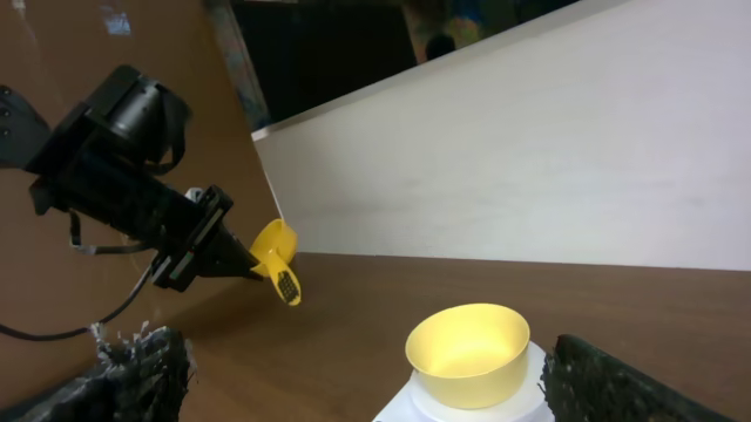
**Question:** Estimate the distance from the fingertips to the bowl @ (468,353). In centimetres, please. Roughly is fine. Write numbers in words.
**Answer:** Thirty-five centimetres.

**Question:** does the gripper need to shift right to line up with the scoop @ (279,269)
Return a boolean.
**Answer:** False

**Question:** What is the distance between the camera and the scoop @ (279,269) in centimetres? Roughly is fine. Write numbers in words.
**Answer:** Thirty-six centimetres.

